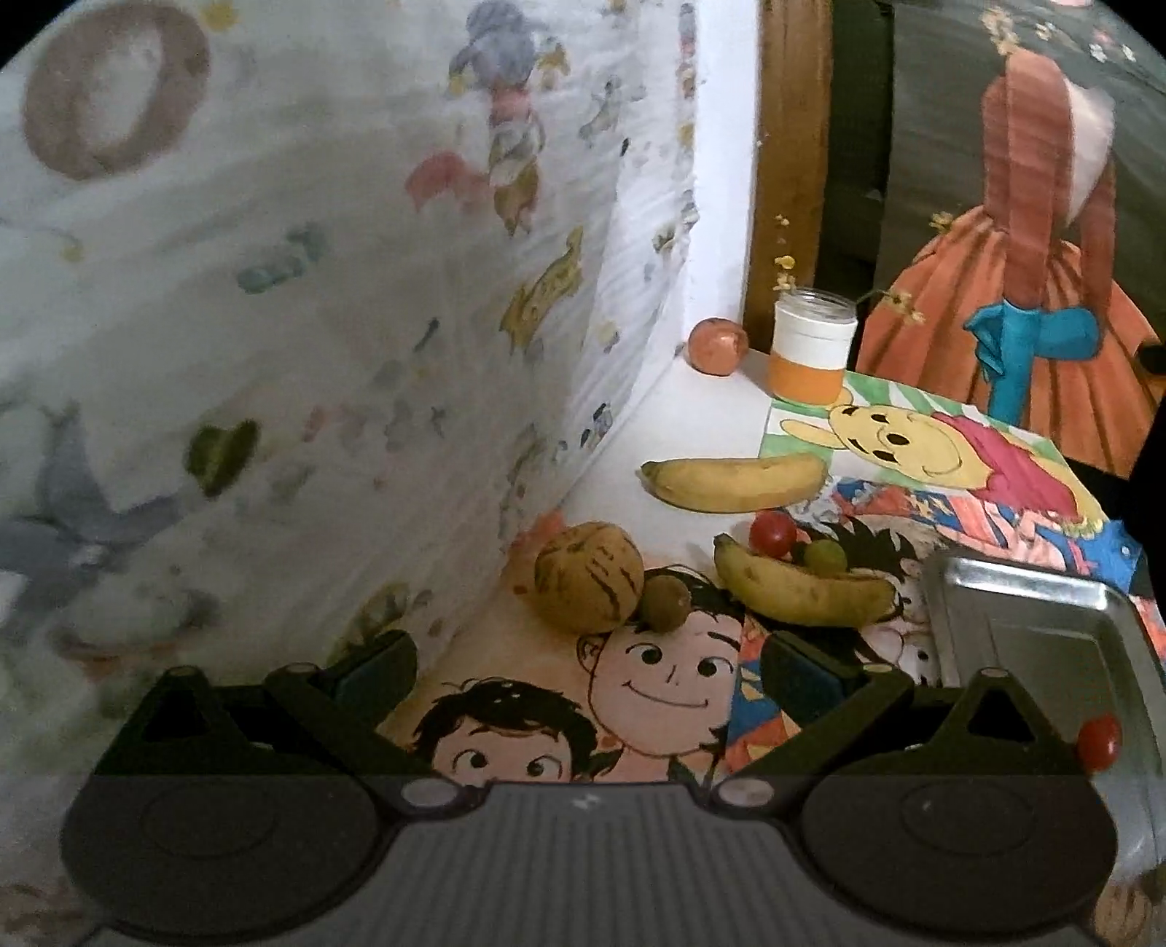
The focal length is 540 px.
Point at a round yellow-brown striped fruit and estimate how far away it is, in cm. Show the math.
Location: (589, 587)
Edge pixels: (576, 634), (600, 521)
Size in the image = √((600 − 576)² + (634 − 521)²) = 116 px
True size ≈ 5.6 cm
Depth = focal length × true size ÷ size in the image = 540 × 5.6 ÷ 116 = 26.1 cm
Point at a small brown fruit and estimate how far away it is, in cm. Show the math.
Location: (665, 602)
Edge pixels: (664, 575), (664, 632)
Size in the image = 632 − 575 = 57 px
True size ≈ 2.9 cm
Depth = focal length × true size ÷ size in the image = 540 × 2.9 ÷ 57 = 27.5 cm
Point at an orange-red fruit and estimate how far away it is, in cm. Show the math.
Location: (718, 347)
Edge pixels: (688, 337), (745, 356)
Size in the image = √((745 − 688)² + (356 − 337)²) = 60 px
True size ≈ 6.4 cm
Depth = focal length × true size ÷ size in the image = 540 × 6.4 ÷ 60 = 57.6 cm
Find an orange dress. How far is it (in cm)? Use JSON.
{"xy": [1021, 292], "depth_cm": 57.2}
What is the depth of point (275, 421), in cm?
10.2
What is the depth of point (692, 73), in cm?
32.4
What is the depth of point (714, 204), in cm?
53.0
